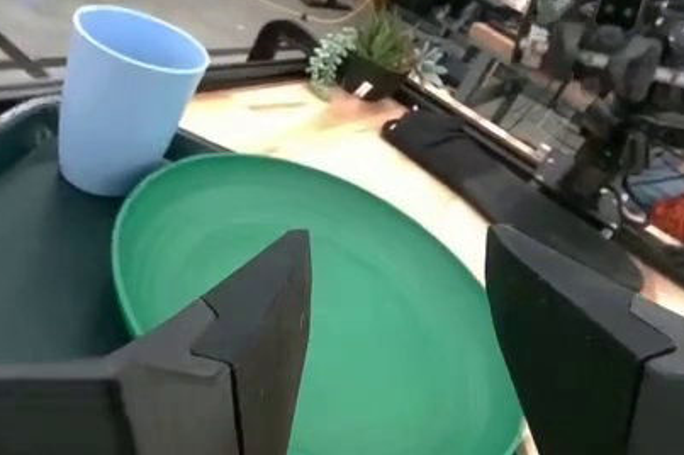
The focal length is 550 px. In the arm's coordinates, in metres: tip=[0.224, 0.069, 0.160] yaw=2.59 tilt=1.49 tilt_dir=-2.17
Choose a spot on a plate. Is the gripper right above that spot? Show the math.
Plate: at (384, 296)
Spot straight below the gripper: below the picture
Offset right in the picture ≈ 0.097 m
Offset up in the picture ≈ 0.214 m
Picture right, in the arm's axes = (cos(yaw), sin(yaw)) = (cos(2.59), sin(2.59)) = (-0.852, 0.524)
Picture up, in the arm's axes = (-sin(yaw), cos(yaw)) = (-0.524, -0.852)
Move = offset right * picture right + offset up * picture up = 0.097 * (-0.852, 0.524) + 0.214 * (-0.524, -0.852) = (-0.195, -0.131) m
Goal = tip + move = (0.224, 0.069) + (-0.195, -0.131) = (0.029, -0.062) m
Length of the move = sqrt((-0.195)^2 + (-0.131)^2) = 0.235 m
Lined up (within 0.02 m)? 0.235 >= 0.02, so no
